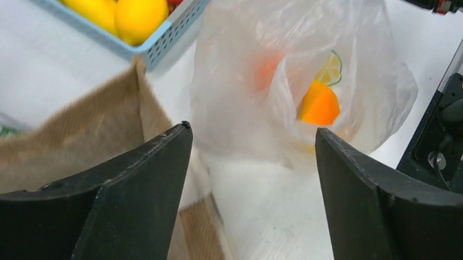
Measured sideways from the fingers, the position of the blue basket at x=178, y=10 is 4.5 inches left.
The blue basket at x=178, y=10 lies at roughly 16.2 inches from the camera.
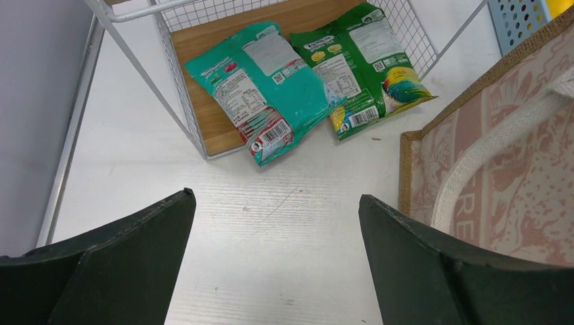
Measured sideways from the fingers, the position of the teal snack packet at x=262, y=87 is 1.0 inches left.
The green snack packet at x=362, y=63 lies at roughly 14.7 inches from the camera.
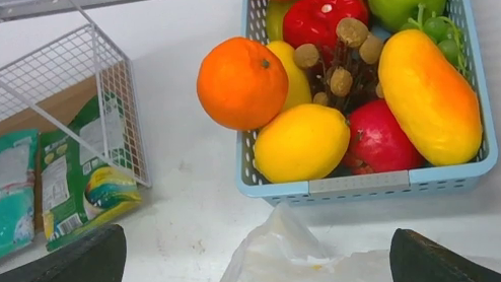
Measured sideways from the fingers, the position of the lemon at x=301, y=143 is 1.3 inches right.
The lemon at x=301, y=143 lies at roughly 14.1 inches from the camera.
